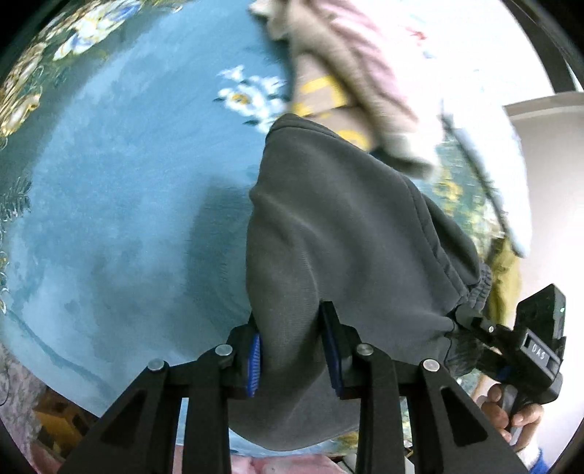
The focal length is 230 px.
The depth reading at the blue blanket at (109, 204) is 15 centimetres.
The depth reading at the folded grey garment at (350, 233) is 13 centimetres.
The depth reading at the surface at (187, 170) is 18 centimetres.
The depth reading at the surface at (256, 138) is 21 centimetres.
